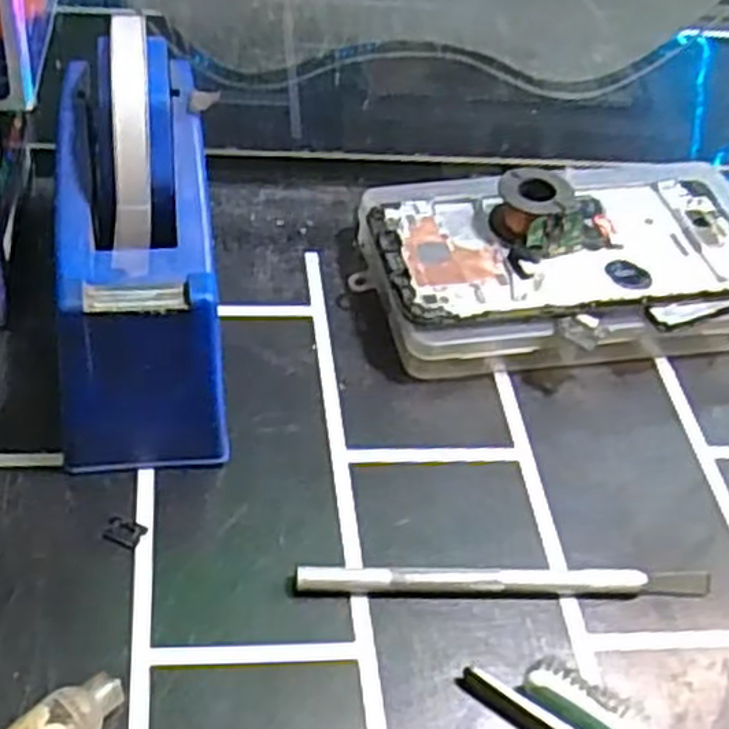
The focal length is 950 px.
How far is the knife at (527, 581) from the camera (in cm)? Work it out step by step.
Edge pixels: (292, 581), (710, 581)
Real span parallel to the image plane ≈ 13.9 cm
Apparent span = 710 − 292 = 418 px
Distance from the camera = focal length × real span ÷ apparent span = 950 × 13.9 ÷ 418 = 31.6 cm
